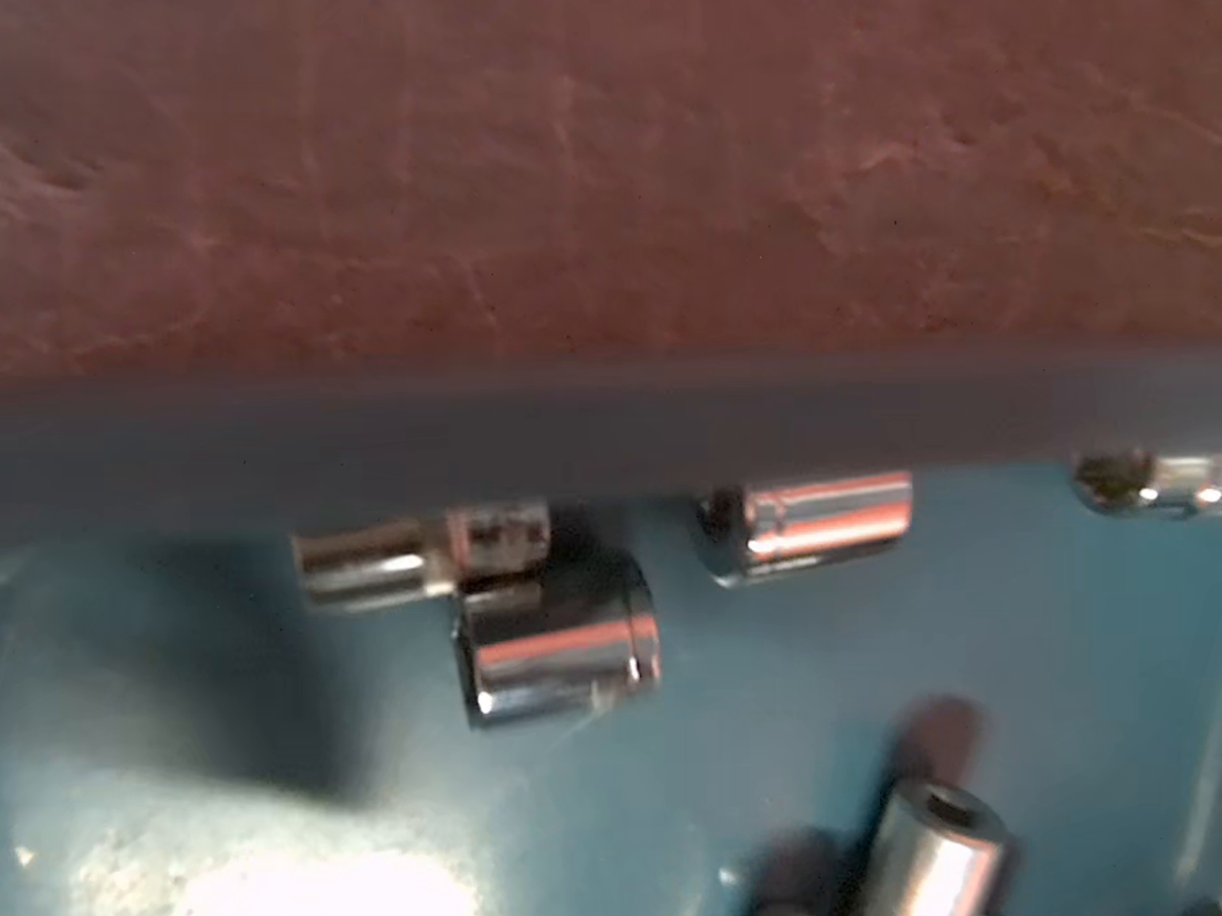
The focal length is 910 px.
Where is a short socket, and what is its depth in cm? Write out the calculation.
Pixel: (554, 635)
Edges: (458, 655), (655, 624)
Size in the image = sqrt((655 - 458)^2 + (655 - 624)^2) = 199 px
True size ≈ 2.1 cm
Distance from the camera = focal length * true size / size in the image = 910 * 2.1 / 199 = 9.6 cm
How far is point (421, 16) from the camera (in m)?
0.091
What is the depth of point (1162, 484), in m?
0.121
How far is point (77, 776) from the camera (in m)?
0.100
